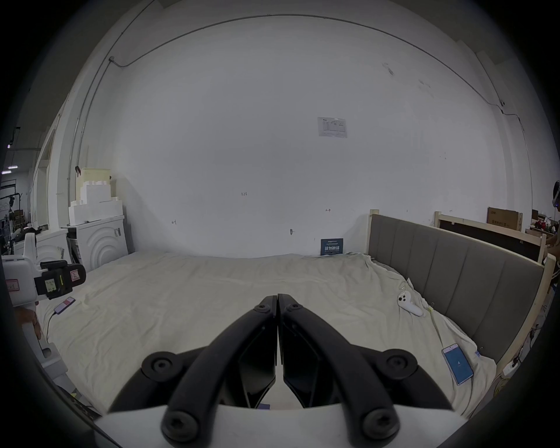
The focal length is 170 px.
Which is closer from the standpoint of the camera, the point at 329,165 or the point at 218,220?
the point at 329,165

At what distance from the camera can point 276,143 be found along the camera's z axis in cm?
110.4

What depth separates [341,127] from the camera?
107.0cm

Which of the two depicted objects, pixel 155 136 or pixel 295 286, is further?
pixel 155 136

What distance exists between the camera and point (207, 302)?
1.980 ft

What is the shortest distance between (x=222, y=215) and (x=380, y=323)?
1.156 m

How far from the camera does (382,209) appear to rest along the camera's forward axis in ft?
3.799

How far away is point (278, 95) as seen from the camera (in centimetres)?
103.4

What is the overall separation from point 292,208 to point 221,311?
32.62 inches

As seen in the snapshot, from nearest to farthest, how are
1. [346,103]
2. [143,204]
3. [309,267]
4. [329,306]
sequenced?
[329,306], [309,267], [346,103], [143,204]

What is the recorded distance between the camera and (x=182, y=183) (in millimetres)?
1160

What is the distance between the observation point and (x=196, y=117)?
1.065 metres

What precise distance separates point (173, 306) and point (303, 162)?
45.18 inches

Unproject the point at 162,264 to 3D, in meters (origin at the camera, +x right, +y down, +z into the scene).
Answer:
(-0.809, 0.278, 0.930)

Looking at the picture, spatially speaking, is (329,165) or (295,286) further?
(329,165)

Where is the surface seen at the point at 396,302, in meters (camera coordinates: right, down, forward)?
(0.460, 0.312, 0.506)

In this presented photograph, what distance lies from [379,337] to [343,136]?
1243 mm

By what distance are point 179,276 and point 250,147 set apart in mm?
974

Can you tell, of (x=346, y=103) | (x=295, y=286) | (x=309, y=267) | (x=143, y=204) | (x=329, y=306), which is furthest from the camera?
(x=143, y=204)

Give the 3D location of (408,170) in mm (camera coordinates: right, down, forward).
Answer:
(1100, -464, 1095)

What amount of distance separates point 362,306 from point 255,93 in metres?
1.519

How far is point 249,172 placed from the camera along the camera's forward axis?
3.741 ft

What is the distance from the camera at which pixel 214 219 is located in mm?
1198
